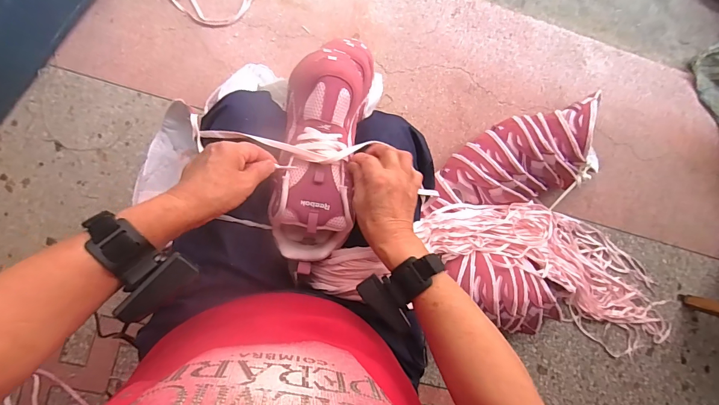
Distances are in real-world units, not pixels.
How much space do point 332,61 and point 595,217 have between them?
1001 mm

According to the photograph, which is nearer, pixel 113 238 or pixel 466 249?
pixel 113 238

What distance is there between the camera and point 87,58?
34.10 inches

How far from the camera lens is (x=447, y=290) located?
35.7 cm

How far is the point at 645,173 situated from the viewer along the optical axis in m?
1.152

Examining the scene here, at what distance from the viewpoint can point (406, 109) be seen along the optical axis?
3.199 ft

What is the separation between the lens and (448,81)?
39.62 inches

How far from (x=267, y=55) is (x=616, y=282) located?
1178mm

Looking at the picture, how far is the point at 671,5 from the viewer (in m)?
1.347

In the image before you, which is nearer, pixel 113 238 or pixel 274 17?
pixel 113 238

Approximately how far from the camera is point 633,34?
1.265 meters

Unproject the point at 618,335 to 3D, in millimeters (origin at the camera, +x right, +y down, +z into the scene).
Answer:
(781, 401, 1093)

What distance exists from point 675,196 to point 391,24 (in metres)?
1.078

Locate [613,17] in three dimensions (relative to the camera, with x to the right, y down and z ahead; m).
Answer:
(0.870, -0.631, 1.237)

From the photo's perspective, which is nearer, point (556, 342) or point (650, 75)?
point (556, 342)

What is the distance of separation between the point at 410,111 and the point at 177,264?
78.2 centimetres

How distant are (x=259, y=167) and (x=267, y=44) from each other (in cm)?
66.9

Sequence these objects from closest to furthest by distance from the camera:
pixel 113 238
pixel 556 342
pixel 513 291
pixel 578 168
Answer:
pixel 113 238, pixel 513 291, pixel 578 168, pixel 556 342

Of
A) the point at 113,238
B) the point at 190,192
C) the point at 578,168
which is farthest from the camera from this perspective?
the point at 578,168

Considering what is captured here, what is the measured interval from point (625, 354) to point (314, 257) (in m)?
1.160

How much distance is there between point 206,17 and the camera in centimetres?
91.3

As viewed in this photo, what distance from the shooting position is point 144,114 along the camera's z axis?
882mm

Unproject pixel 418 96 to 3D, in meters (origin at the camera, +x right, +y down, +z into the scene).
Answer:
(0.162, -0.290, 0.985)
